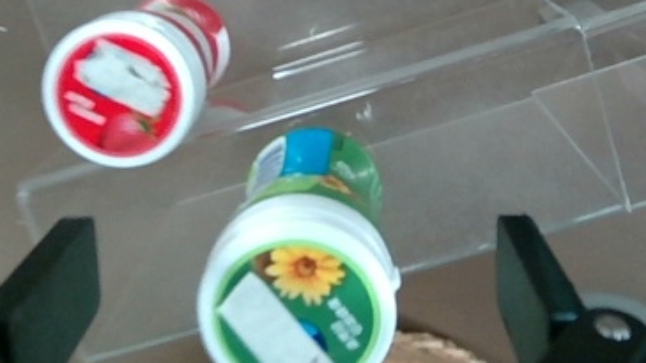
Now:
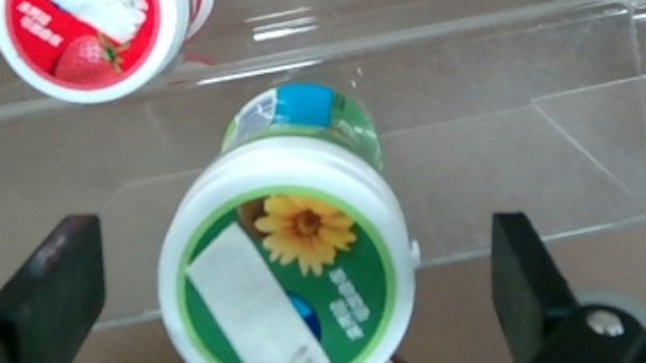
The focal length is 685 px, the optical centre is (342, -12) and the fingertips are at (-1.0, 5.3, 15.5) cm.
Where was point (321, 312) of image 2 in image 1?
[325, 331]
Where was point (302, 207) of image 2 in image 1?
[300, 254]
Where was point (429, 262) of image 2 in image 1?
[433, 263]
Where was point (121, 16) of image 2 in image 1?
[149, 95]
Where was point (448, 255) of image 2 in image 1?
[449, 256]
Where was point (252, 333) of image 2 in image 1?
[274, 351]
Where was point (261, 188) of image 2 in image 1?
[267, 243]
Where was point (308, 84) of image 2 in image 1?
[314, 127]
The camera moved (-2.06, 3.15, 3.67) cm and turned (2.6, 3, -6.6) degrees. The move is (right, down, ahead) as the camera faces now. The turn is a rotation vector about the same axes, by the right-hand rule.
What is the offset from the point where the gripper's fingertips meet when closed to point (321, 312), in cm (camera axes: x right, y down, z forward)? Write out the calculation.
Match in image 1: (325, 331)
Lens distortion: small
Without the rotation = (325, 331) rotated by (-2.6, -3, 6.6) degrees = (246, 366)
Parallax in x = 246 − 321 = -75 px
Pixels from centre = 246 − 342 = -96 px
Depth = (focal length × move right − pixels from centre × move ahead) ÷ parallax = (685 × (-2.06) − (-96) × 3.67) ÷ (-75) = (-1411.1 − (-352.32)) ÷ (-75) = -1058.78 ÷ (-75) = 14.1 cm
Right of the camera = (x − centre x) × depth ÷ focal length = (321 − 342) × 14.1 ÷ 685 = -0.4 cm
Down from the camera = (y − centre y) × depth ÷ focal length = (312 − (-12)) × 14.1 ÷ 685 = 6.7 cm
Offset = (right, down, depth) − fingertips = (-0.4, 6.7, 14.1) − (-1.0, 5.3, 15.5) = (0.6, 1.4, -1.4) cm
If I closed now, would that point be between the fingertips? maybe
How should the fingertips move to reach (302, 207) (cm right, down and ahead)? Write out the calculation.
Match in image 1: (300, 254)
Lens distortion: small
Without the rotation = (300, 254) rotated by (-2.6, -3, 6.6) degrees = (230, 283)
Parallax in y = 283 − 207 = 76 px
Pixels from centre = 283 − (-12) = 295 px
Depth = (focal length × move down − pixels from centre × move ahead) ÷ parallax = (685 × 3.15 − 295 × 3.67) ÷ 76 = (2157.75 − 1082.65) ÷ 76 = 1075.1 ÷ 76 = 14.1 cm
Right of the camera = (x − centre x) × depth ÷ focal length = (302 − 342) × 14.1 ÷ 685 = -0.8 cm
Down from the camera = (y − centre y) × depth ÷ focal length = (207 − (-12)) × 14.1 ÷ 685 = 4.5 cm
Offset = (right, down, depth) − fingertips = (-0.8, 4.5, 14.1) − (-1.0, 5.3, 15.5) = (0.2, -0.8, -1.4) cm
If I closed now, would that point be between the fingertips? yes
